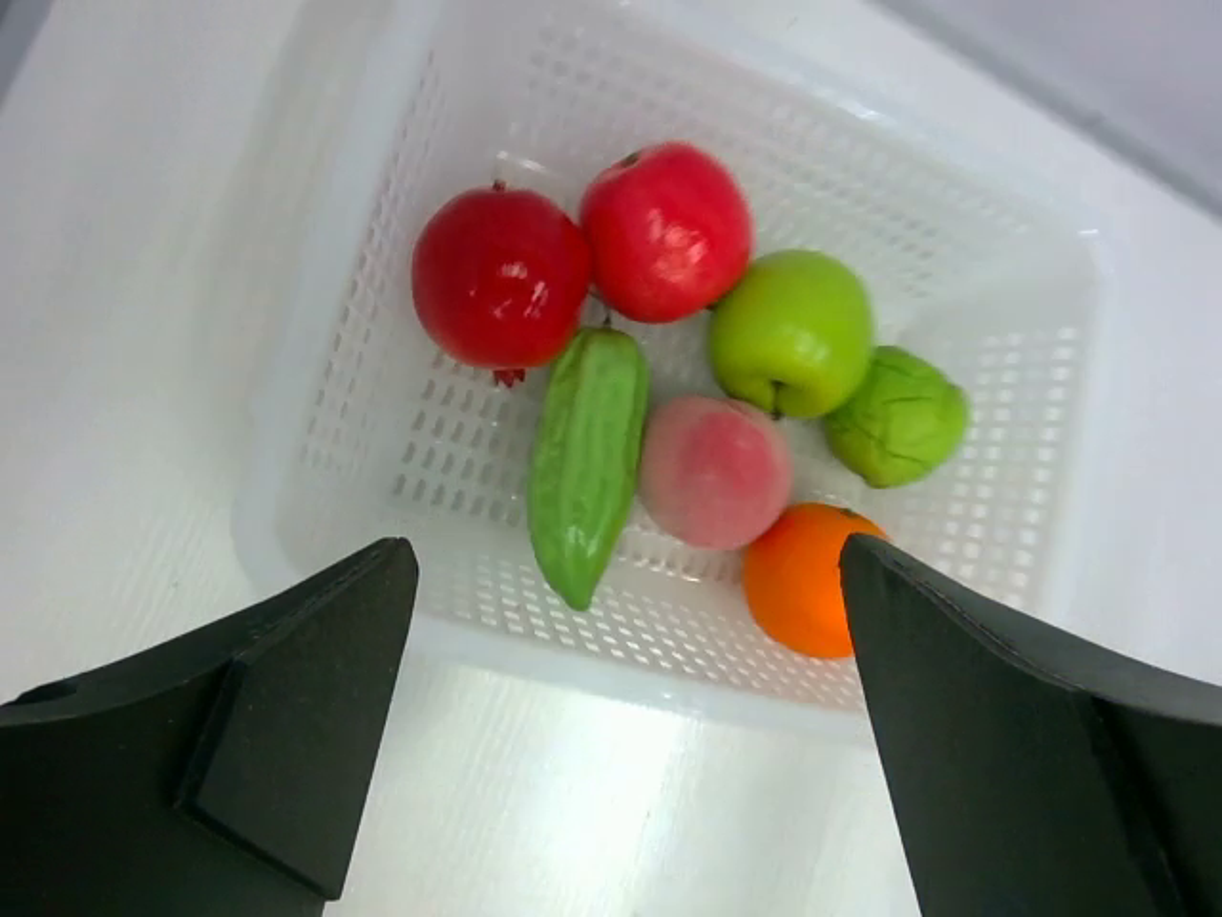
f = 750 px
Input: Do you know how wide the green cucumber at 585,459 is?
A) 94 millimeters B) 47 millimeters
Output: B
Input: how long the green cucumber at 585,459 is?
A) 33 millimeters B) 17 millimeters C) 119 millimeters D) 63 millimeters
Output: C
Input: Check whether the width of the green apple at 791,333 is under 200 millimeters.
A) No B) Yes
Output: B
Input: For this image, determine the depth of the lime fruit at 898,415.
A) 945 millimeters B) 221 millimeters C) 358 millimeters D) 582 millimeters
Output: C
